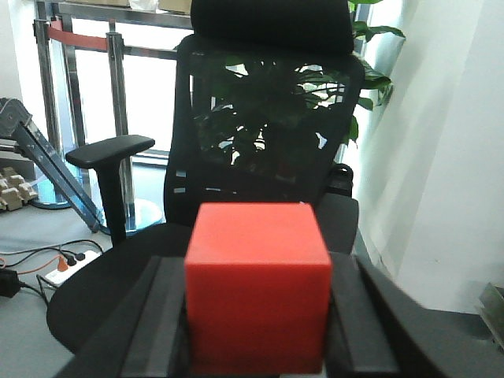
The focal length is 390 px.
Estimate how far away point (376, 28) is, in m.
1.50
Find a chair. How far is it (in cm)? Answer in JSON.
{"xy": [260, 118], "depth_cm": 100.0}
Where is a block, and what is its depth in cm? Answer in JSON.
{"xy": [258, 284], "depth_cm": 8.5}
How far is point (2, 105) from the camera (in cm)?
109.7
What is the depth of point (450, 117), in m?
1.10
